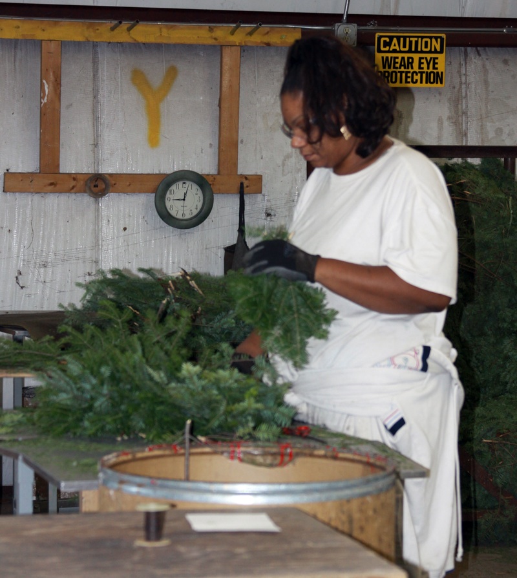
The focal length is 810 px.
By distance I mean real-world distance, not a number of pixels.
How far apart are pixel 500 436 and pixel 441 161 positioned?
101 inches

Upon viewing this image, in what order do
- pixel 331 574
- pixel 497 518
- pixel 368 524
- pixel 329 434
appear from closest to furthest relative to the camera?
pixel 331 574 < pixel 368 524 < pixel 329 434 < pixel 497 518

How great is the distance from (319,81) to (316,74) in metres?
0.02

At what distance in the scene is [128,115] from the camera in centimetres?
624

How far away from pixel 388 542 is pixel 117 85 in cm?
522

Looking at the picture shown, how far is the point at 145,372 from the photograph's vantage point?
2.08m

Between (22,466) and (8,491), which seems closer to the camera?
(22,466)

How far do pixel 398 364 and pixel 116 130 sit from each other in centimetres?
461

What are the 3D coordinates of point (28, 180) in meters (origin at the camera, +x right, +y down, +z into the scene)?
(-1.71, -0.80, 6.01)

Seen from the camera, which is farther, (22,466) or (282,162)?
(282,162)

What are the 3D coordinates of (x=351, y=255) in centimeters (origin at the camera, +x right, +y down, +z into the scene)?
(25, -9, 213)

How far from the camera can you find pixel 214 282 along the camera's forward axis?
368cm

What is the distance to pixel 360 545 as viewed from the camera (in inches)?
48.0

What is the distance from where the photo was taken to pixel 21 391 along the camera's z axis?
419 centimetres

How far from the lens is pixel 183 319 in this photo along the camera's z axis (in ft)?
8.41

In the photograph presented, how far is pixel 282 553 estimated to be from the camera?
1.16 meters

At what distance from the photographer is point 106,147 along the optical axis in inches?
245

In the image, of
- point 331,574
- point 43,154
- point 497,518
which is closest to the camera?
point 331,574

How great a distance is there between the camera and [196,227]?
6.35 metres

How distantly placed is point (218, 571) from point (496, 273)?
171 inches

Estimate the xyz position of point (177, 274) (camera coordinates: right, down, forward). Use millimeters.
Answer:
(-391, -70, 3906)

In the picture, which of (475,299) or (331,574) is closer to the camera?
(331,574)

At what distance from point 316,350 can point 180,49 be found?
182 inches
